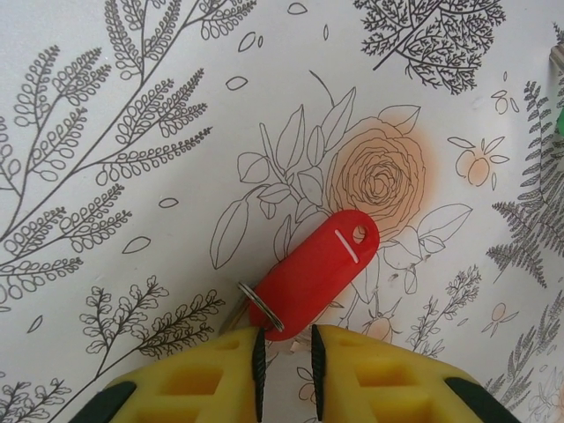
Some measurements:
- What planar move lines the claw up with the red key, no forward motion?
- Right by 10 mm; up by 14 mm
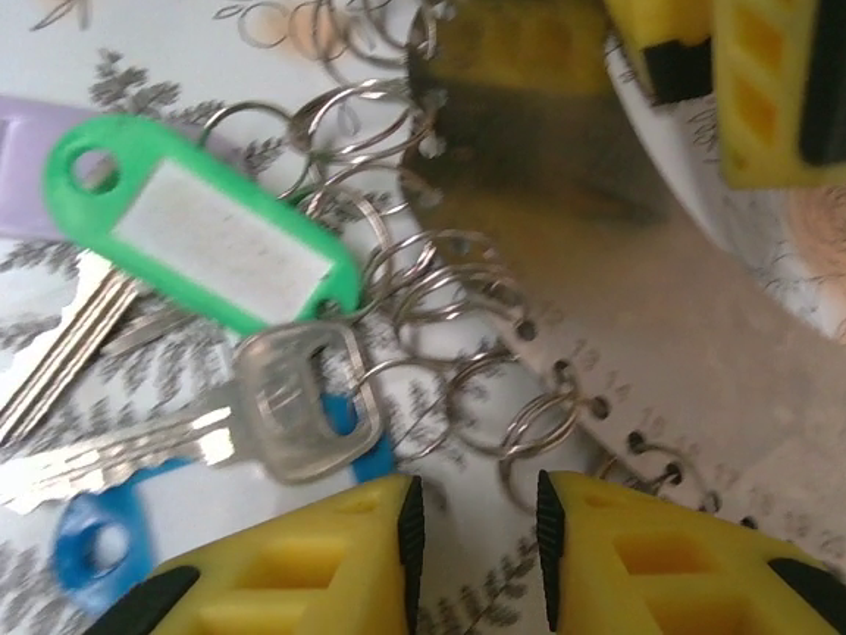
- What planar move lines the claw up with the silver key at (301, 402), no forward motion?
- Left by 30 mm; up by 13 mm
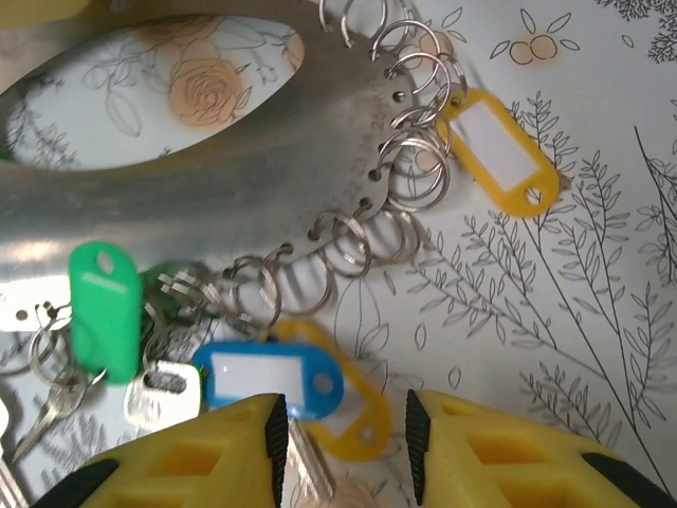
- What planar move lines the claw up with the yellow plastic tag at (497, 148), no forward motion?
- Right by 51 mm; up by 46 mm
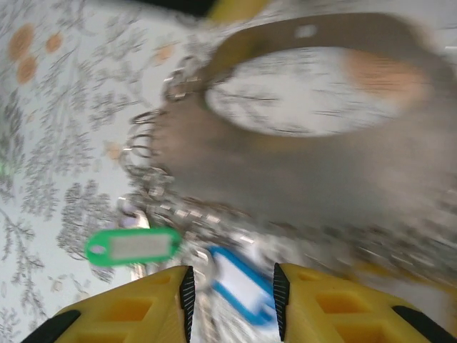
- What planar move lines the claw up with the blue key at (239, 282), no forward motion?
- Right by 4 mm; down by 39 mm
